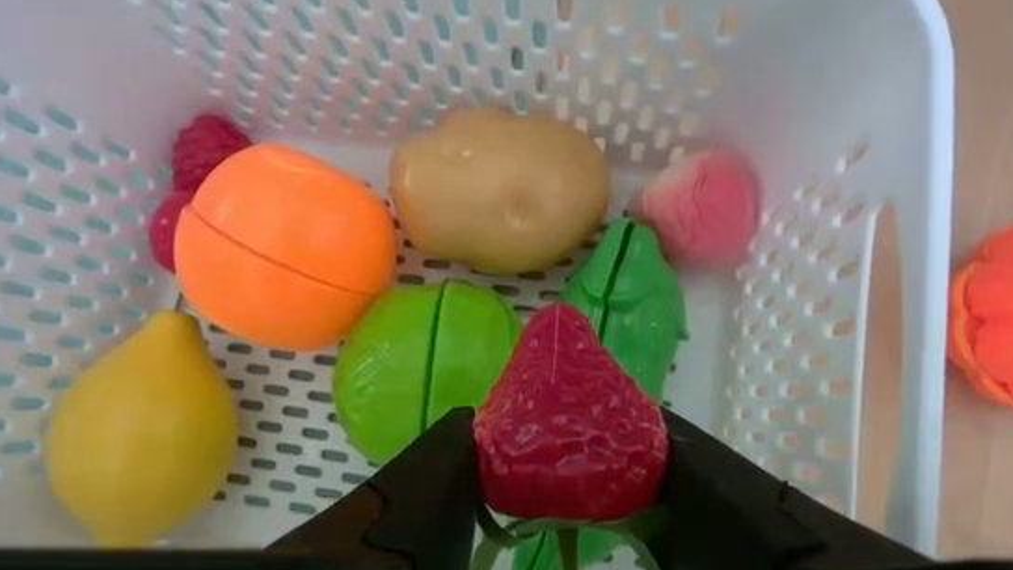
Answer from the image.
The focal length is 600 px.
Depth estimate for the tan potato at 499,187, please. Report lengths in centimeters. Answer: Somewhere near 14.7 cm.
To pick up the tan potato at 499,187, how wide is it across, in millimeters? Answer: Best guess: 57 mm.
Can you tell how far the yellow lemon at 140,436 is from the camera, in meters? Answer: 0.138 m.
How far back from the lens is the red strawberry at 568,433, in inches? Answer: Approximately 3.2 in.
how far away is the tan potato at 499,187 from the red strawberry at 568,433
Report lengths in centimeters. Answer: Approximately 8.2 cm.
